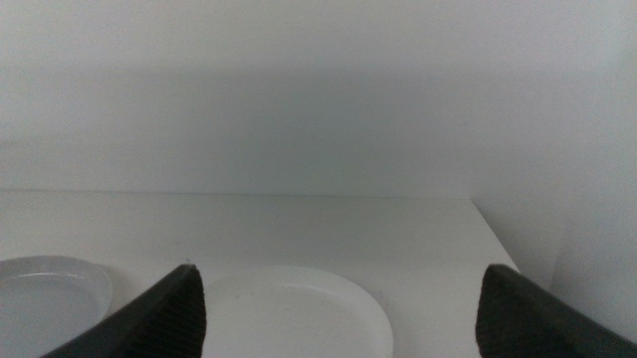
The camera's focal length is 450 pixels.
Q: Move the end effector until it points at the white bowl at (298, 313) — how far in each direction, sideways and vertical?
A: The move is 2.4 centimeters to the left and 18.9 centimeters down.
